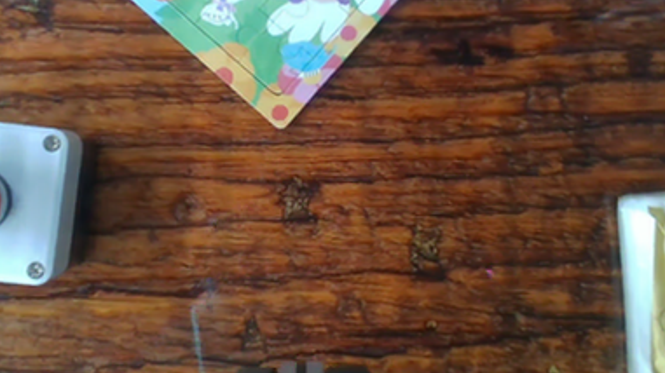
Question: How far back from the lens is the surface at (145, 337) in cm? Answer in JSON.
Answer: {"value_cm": 42.7}

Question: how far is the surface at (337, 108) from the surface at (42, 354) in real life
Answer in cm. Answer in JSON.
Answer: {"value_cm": 20.6}

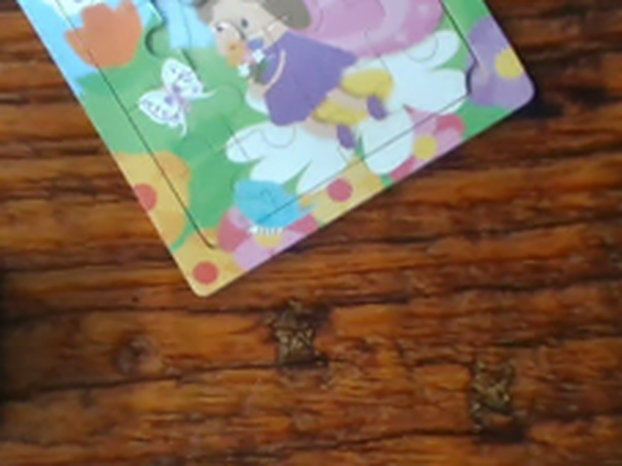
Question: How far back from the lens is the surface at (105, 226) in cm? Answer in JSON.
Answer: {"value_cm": 46.1}

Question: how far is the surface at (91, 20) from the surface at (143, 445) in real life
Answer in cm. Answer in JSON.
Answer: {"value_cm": 15.8}

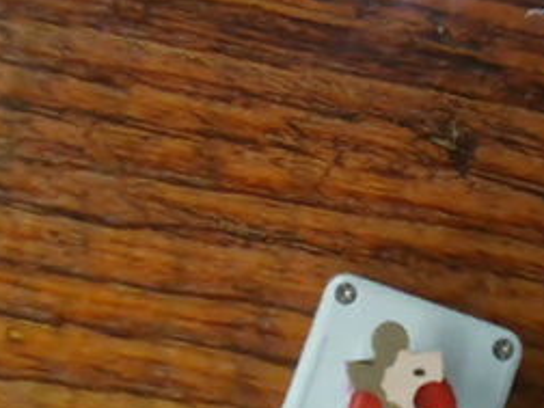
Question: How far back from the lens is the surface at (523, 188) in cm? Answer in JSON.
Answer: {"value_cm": 40.0}

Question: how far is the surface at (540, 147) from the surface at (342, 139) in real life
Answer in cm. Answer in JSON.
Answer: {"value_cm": 8.4}

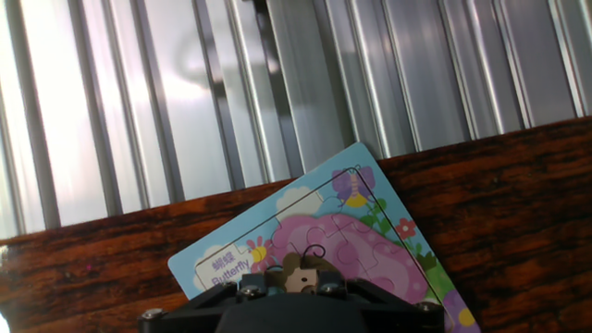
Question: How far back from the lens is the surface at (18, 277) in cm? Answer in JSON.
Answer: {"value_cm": 26.4}

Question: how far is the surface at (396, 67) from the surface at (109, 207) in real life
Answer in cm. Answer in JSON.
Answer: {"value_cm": 21.2}

